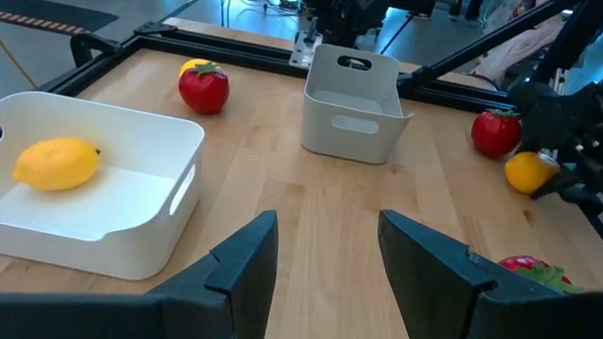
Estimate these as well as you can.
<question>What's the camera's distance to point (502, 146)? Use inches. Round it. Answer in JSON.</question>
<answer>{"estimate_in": 19}</answer>
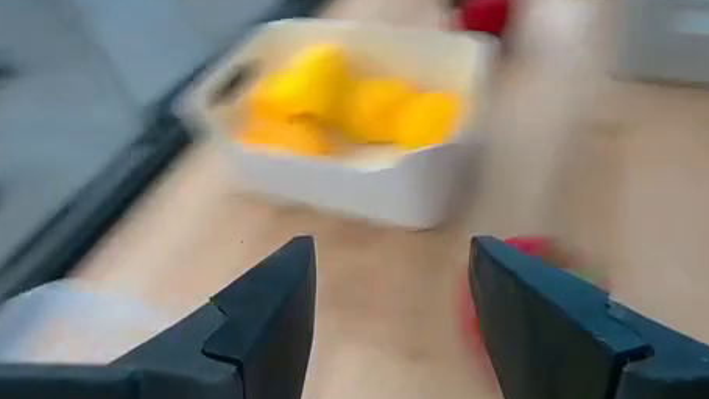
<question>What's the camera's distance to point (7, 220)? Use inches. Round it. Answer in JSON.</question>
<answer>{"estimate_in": 66}</answer>
